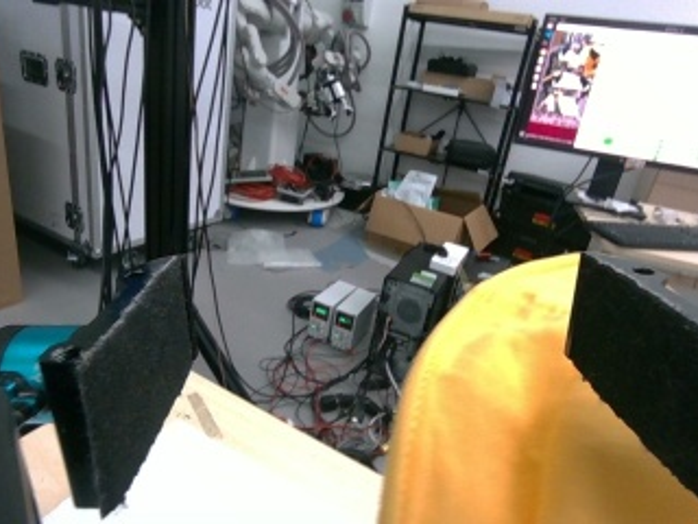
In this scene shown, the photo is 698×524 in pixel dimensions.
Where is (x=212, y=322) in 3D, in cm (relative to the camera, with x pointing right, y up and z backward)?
(-51.2, -22.5, -176.0)

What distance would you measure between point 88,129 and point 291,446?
163.5 cm

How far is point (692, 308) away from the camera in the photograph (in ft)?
0.249

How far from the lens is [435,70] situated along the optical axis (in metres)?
2.946

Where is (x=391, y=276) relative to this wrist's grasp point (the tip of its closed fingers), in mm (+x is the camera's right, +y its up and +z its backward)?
(126, -38, -1369)

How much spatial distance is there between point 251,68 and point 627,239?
1.939m

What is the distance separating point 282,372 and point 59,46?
1.344 metres

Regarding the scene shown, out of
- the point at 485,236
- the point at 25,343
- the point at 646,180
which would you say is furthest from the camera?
the point at 485,236

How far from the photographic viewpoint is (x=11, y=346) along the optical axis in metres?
0.072

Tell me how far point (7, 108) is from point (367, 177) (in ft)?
6.939

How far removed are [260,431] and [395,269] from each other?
112.2 cm

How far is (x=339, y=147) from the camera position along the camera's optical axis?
3.376 m

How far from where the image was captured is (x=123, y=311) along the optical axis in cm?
7.2

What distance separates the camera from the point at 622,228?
122.6 centimetres

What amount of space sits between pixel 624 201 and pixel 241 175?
1968 mm

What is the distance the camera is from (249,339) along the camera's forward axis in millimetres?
1716

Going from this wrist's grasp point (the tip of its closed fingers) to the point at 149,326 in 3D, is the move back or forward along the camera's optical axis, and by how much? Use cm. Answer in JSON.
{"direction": "back", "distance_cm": 3.3}

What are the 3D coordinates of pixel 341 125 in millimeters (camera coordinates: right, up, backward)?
(-57, 965, -3353)

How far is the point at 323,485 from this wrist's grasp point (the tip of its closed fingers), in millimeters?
338

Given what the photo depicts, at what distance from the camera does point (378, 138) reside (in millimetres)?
3265

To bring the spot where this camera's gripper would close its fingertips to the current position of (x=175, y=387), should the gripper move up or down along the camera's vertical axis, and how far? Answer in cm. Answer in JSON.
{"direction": "down", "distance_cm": 1.8}

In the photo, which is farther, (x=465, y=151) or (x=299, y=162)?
(x=299, y=162)

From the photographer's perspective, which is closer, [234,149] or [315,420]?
[315,420]

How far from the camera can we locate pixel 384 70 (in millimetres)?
3142

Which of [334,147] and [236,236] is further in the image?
[334,147]

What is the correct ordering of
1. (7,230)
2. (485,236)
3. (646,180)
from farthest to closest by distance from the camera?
(485,236), (646,180), (7,230)

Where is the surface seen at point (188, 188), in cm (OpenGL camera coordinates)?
(-40.8, 18.6, -119.0)
